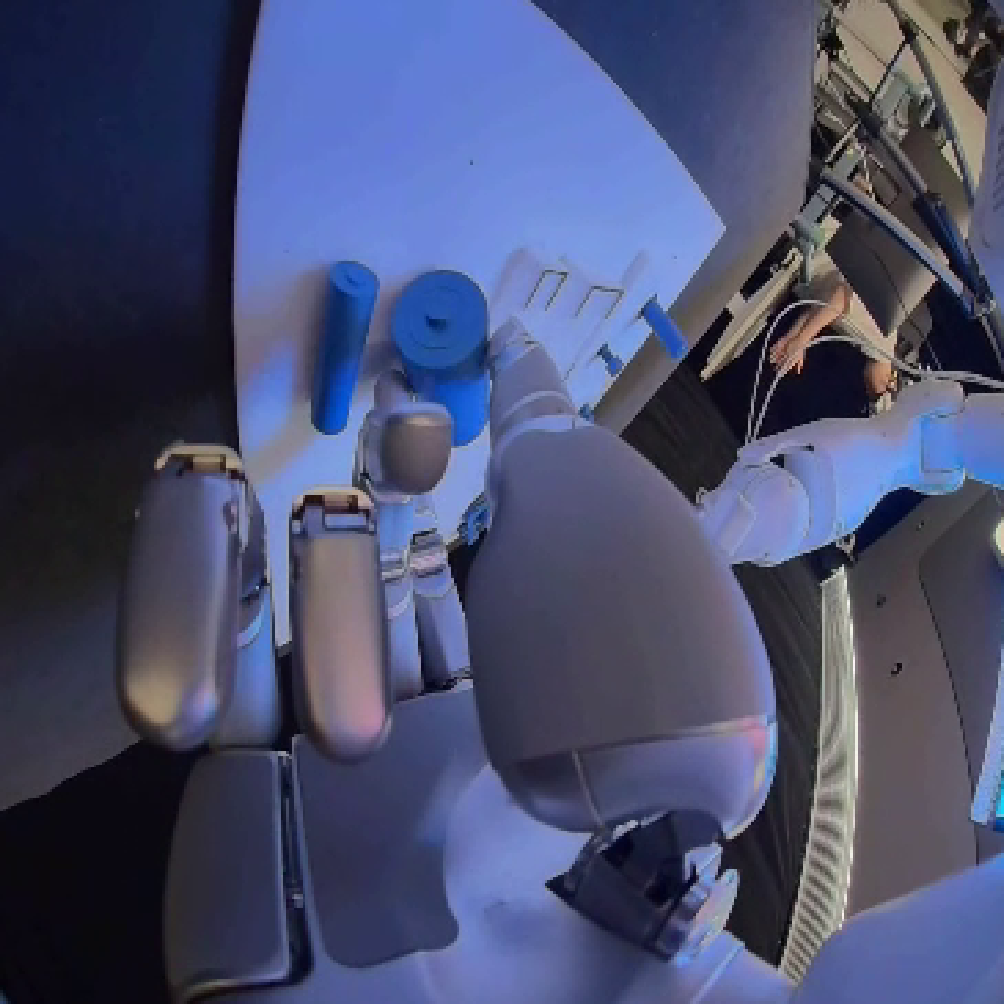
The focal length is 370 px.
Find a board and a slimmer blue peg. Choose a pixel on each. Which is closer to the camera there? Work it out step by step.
Board: at (422, 75), depth: about 7.0 cm
Slimmer blue peg: at (342, 345), depth: about 10.1 cm
Compare the depths: 7.0 < 10.1
Answer: board
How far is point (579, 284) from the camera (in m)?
0.160
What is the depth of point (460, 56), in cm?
7.1
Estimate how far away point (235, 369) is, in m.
0.097
